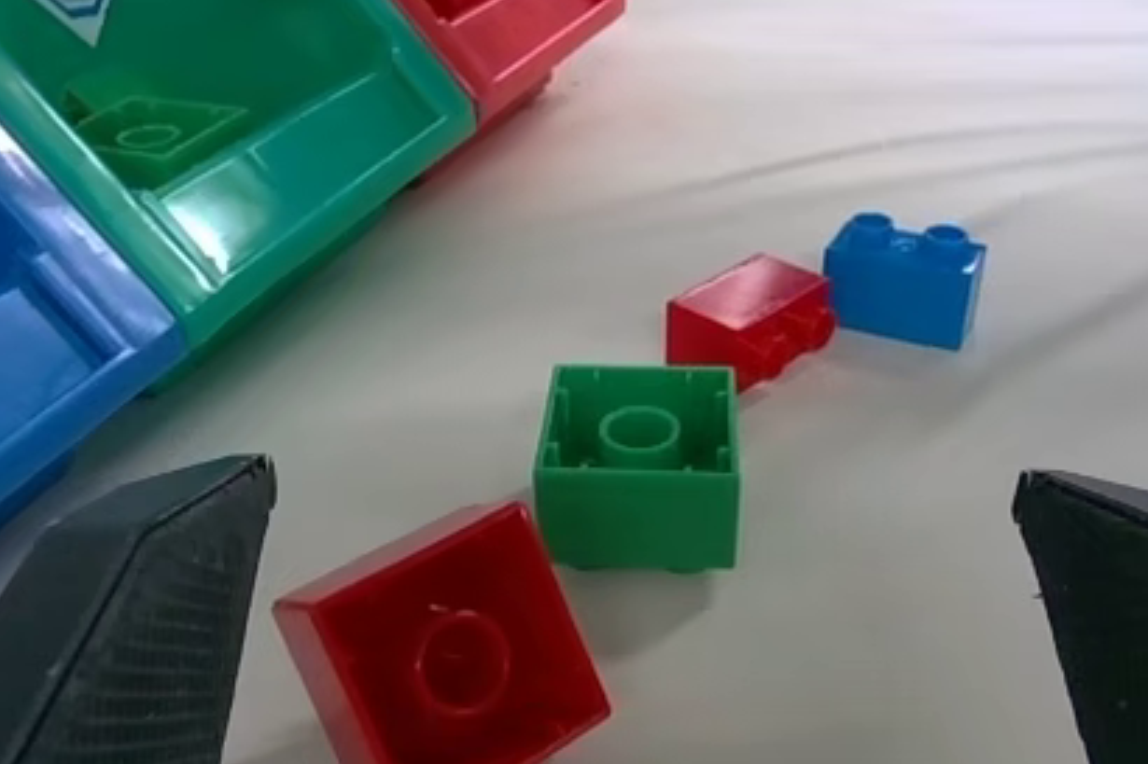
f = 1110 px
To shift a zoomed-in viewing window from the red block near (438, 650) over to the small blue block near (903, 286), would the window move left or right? right
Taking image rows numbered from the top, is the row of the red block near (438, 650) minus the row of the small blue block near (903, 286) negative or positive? positive
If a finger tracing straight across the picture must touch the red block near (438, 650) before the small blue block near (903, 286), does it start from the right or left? left
